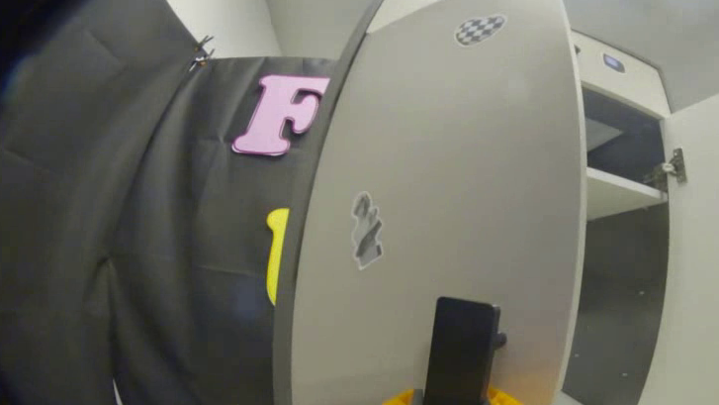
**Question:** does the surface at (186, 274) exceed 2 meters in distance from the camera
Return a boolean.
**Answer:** False

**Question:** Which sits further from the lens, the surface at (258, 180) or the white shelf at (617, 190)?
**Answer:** The surface at (258, 180)

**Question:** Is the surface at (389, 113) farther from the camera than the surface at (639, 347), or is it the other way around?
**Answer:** The surface at (639, 347)

